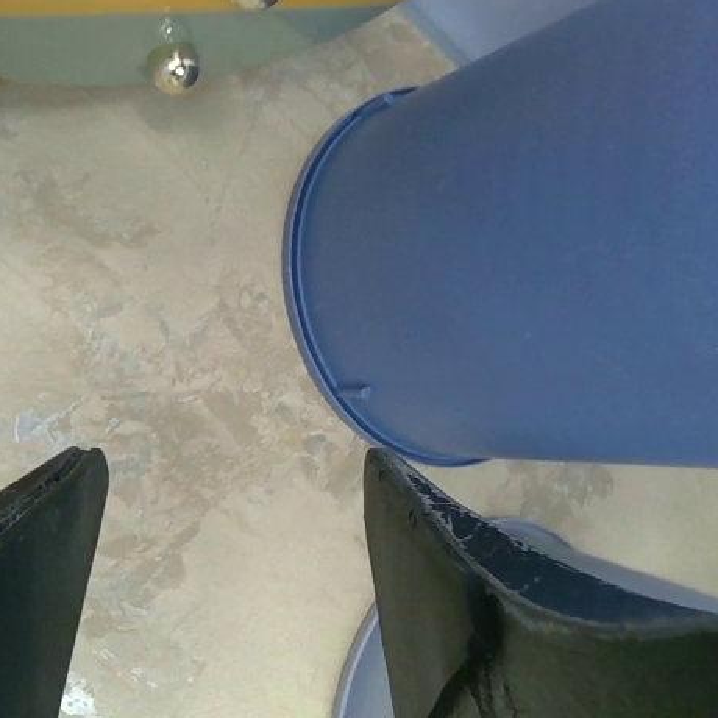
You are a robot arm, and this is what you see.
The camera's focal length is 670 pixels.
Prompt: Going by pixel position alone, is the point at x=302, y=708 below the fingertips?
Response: Yes.

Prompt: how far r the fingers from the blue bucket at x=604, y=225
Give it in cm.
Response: About 16.0 centimeters.

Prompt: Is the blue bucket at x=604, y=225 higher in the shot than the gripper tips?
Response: Yes.

